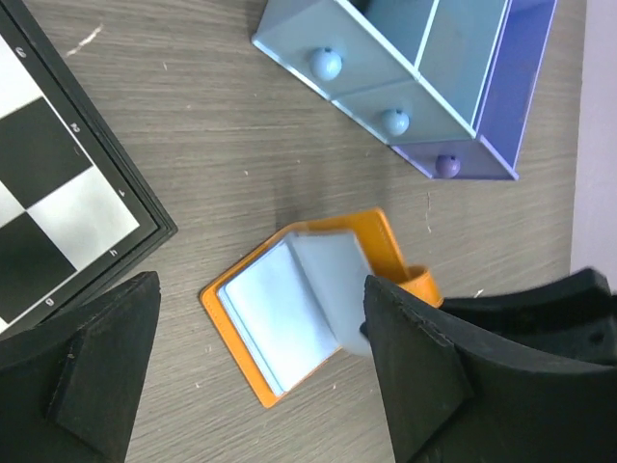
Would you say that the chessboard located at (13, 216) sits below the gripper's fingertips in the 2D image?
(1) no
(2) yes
(1) no
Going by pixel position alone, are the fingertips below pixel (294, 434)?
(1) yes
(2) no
(2) no
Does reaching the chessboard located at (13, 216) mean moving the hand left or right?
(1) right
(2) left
(2) left
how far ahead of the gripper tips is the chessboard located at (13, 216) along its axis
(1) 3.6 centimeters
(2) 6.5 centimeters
(1) 3.6 centimeters
